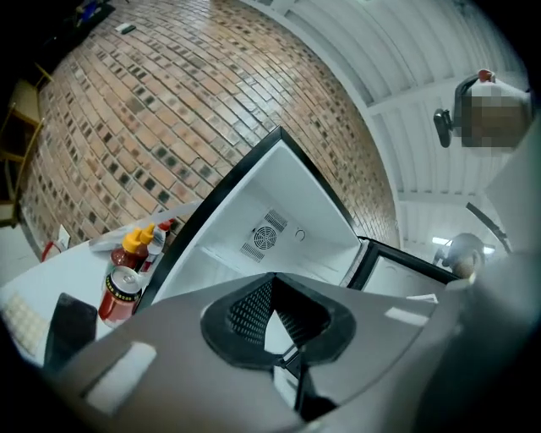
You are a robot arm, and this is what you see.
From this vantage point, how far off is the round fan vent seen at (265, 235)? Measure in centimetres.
Approx. 43.2 centimetres
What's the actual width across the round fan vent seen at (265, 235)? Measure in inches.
Approx. 3.0 inches
